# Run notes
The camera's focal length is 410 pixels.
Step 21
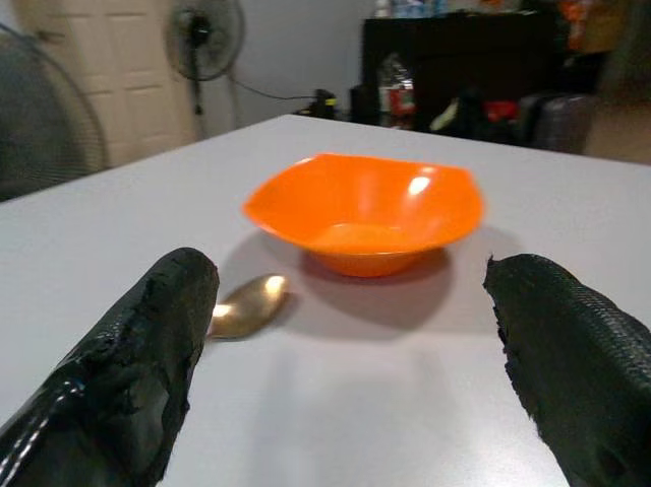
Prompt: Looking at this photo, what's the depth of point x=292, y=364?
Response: That's 25.6 cm.

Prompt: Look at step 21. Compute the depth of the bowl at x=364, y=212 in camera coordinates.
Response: I'd say 40.6 cm.

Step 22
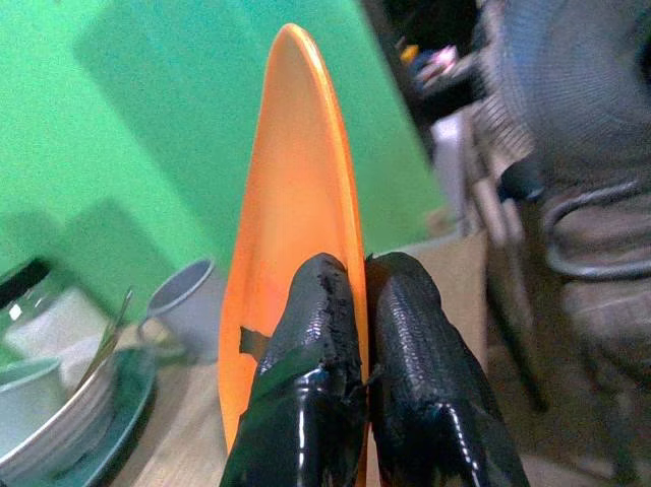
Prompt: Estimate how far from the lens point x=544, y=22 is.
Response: 51.2 cm.

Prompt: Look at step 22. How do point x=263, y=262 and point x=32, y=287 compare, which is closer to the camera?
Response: That would be point x=263, y=262.

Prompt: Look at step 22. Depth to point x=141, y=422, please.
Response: Close to 38.7 cm.

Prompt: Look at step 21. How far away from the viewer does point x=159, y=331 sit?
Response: 7.1 cm or so.

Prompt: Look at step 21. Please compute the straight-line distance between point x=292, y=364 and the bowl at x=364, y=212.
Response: Approximately 19.2 cm.

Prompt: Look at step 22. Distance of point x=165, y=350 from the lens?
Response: Somewhere near 49.2 cm.

